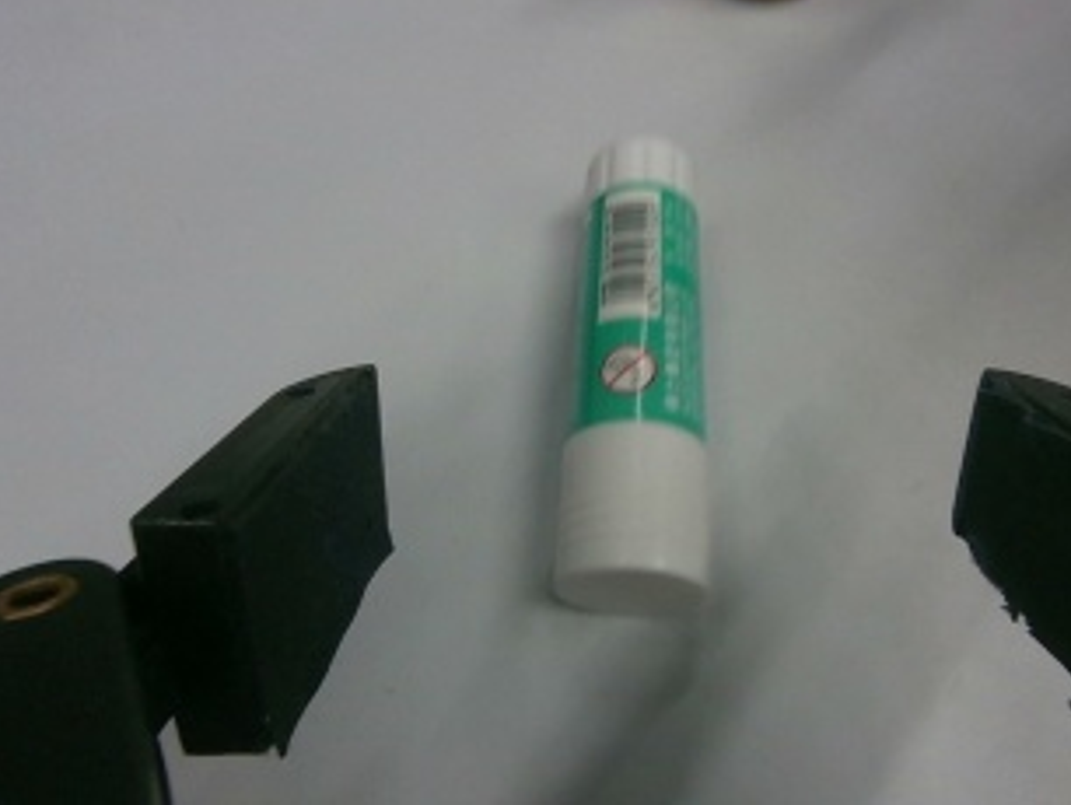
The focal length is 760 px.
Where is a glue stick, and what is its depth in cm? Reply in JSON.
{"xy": [635, 512], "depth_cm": 11.8}
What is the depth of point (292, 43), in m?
0.207
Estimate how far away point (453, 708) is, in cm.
12.2
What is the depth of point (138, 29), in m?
0.205
